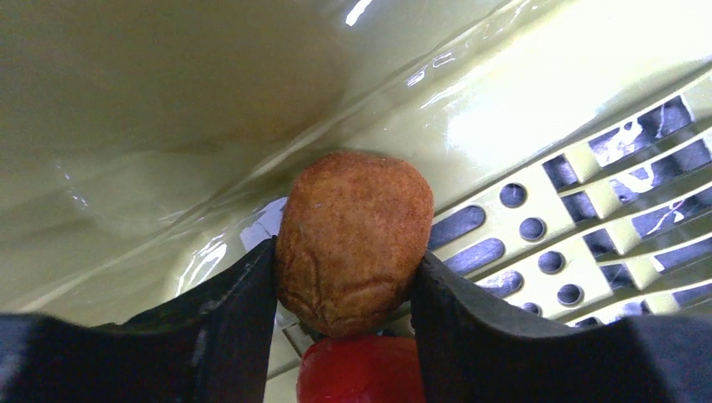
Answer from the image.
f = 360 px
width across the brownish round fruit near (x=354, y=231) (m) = 0.05
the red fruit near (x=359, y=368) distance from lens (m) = 0.13
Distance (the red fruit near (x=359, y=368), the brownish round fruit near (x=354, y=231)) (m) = 0.05
